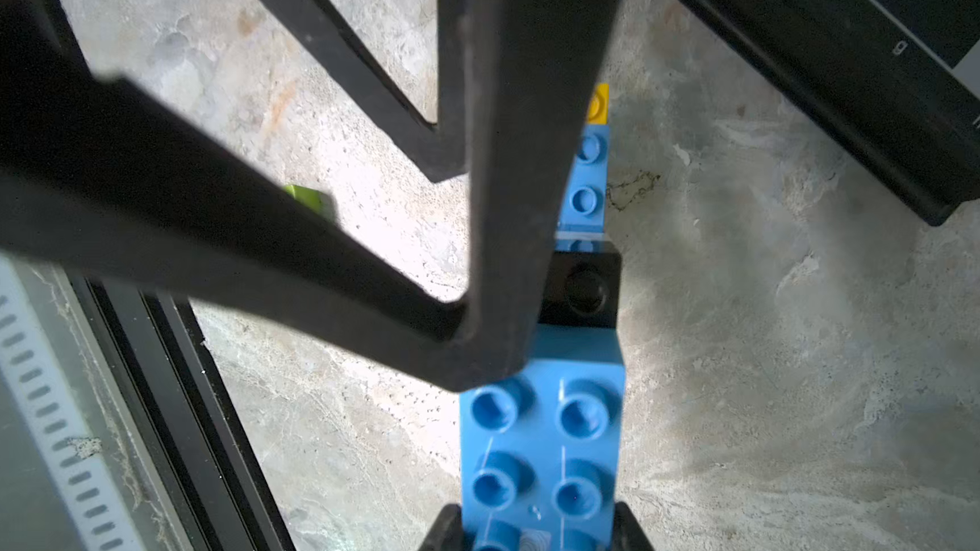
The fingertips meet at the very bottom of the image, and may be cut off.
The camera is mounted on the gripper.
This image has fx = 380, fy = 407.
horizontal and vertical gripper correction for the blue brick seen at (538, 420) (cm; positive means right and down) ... 0.1, -3.8
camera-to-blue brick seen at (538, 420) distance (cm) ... 7.0
